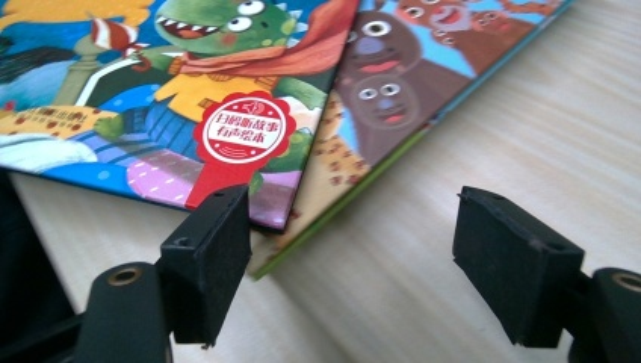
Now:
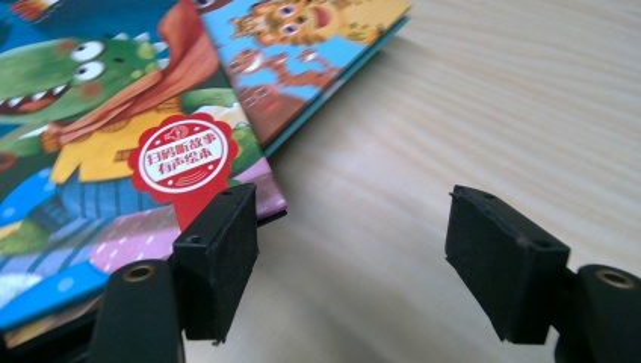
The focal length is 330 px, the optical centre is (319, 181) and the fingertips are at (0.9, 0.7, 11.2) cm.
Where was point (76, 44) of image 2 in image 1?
out of view
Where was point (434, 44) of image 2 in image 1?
[622, 1]
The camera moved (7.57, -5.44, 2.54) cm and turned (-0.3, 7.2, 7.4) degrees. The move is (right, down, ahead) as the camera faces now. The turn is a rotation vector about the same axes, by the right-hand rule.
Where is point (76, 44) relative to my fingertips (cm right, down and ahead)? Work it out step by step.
In image 1: out of view, so can't triangulate
Estimated depth ≈ 15.6 cm
Right of the camera ≈ -11.7 cm
Down from the camera ≈ -6.5 cm
Offset = (right, down, depth) - fingertips = (-11.7, -6.5, 15.6) - (0.9, 0.7, 11.2) = (-12.6, -7.2, 4.4) cm
Between the fingers? no
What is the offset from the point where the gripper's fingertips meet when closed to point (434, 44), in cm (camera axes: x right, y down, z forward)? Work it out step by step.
In image 1: (622, 1)
Lens distortion: small
Corrected for the turn = (622, 1) rotated by (0.3, -7.2, -7.4) degrees = (532, -16)
Parallax in x = 532 - 434 = 98 px
Pixels from centre = 532 - 319 = 213 px
Depth = (focal length * move right - pixels from centre * move ahead) / parallax = (330 * 7.57 - 213 * 2.54) / 98 = (2498.1 - 541.02) / 98 = 1957.08 / 98 = 20.0 cm
Right of the camera = (x - centre x) * depth / focal length = (434 - 319) * 20.0 / 330 = 7.0 cm
Down from the camera = (y - centre y) * depth / focal length = (44 - 181) * 20.0 / 330 = -8.3 cm
Offset = (right, down, depth) - fingertips = (7.0, -8.3, 20.0) - (0.9, 0.7, 11.2) = (6.1, -9.0, 8.8) cm
Between the fingers? no
